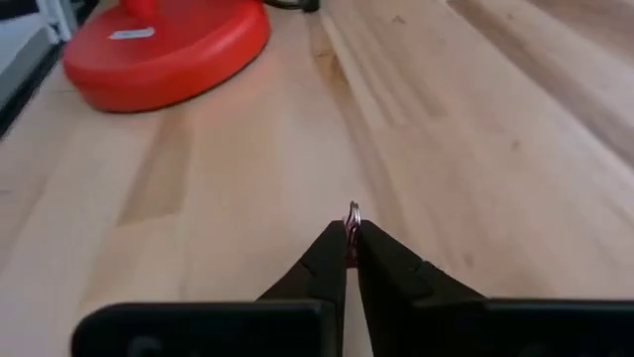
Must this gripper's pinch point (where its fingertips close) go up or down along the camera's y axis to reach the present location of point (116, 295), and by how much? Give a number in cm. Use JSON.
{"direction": "down", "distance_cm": 2.6}

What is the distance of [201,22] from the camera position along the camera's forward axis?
20.9 centimetres

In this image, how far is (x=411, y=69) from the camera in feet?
0.602

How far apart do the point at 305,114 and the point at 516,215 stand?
0.358 feet

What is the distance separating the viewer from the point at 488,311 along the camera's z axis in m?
0.037

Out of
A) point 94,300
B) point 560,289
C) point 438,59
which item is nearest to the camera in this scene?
point 560,289

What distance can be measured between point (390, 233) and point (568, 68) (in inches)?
5.18

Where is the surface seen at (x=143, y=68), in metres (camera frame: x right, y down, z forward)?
(-0.106, -0.064, 0.187)

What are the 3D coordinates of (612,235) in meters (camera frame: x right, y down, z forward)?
(0.096, 0.019, 0.106)

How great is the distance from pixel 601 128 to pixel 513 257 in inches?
3.05

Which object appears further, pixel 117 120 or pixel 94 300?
pixel 117 120

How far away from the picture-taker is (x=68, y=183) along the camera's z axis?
0.168m

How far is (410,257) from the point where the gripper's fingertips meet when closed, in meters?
0.034

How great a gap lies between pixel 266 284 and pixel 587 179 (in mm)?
126

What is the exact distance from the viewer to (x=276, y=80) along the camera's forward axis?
0.199 meters

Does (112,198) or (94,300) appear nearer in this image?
(94,300)

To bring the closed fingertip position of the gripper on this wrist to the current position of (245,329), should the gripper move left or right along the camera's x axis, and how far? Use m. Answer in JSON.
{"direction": "left", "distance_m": 0.019}

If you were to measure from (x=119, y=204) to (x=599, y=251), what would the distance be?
7.64 inches

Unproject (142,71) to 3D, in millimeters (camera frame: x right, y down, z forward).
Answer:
(-106, -62, 187)

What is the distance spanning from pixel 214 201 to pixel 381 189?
0.074 meters

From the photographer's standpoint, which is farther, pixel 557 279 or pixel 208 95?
pixel 208 95

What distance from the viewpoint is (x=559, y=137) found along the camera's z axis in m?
0.136

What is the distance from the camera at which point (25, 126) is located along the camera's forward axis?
0.697ft

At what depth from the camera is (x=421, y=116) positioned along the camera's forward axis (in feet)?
0.517

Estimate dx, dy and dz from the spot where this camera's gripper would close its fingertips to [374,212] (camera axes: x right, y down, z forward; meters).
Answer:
(0.010, -0.005, 0.018)

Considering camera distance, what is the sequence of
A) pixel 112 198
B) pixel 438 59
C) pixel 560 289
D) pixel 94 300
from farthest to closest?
pixel 438 59 → pixel 112 198 → pixel 94 300 → pixel 560 289

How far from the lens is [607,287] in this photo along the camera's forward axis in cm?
9.7
